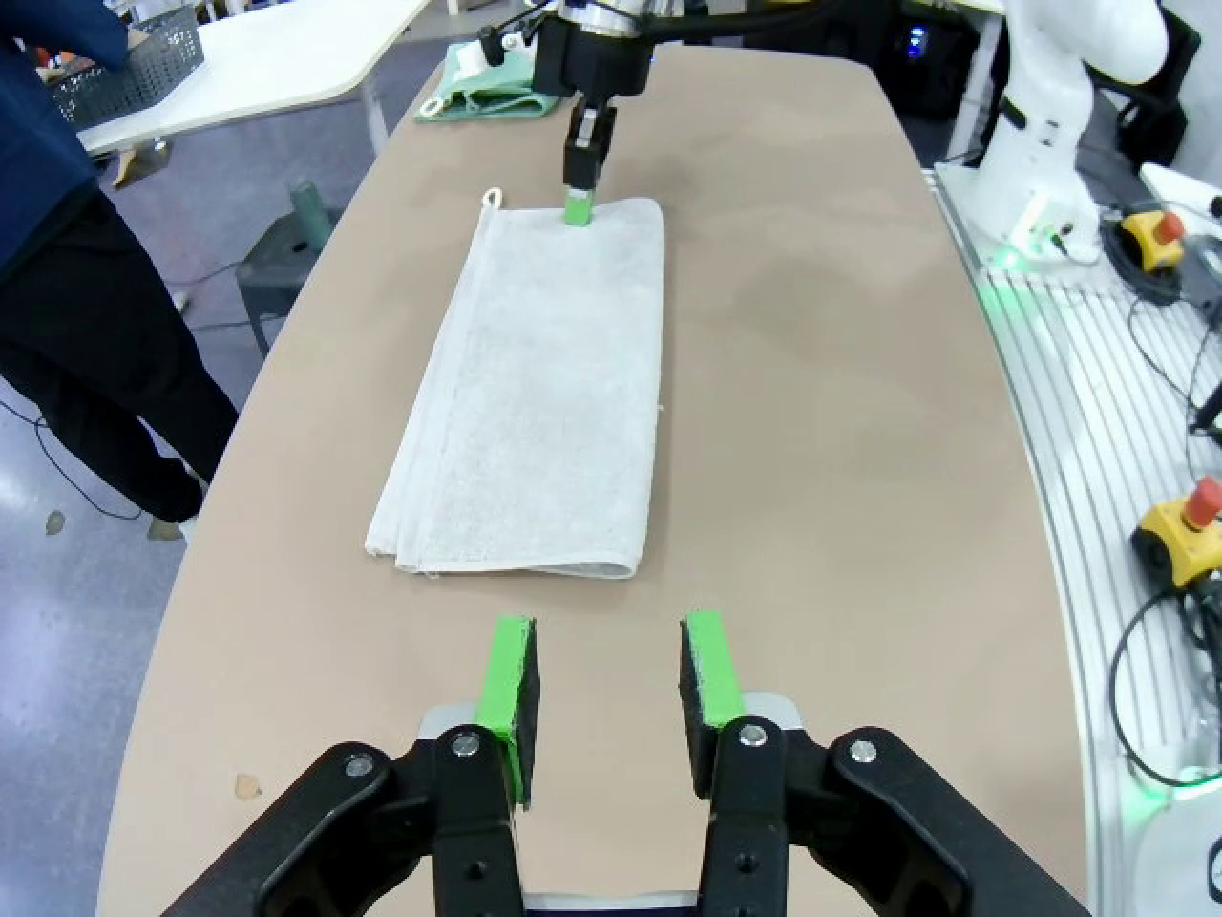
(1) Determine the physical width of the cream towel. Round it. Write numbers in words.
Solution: Eighteen centimetres
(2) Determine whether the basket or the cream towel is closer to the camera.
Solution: The cream towel
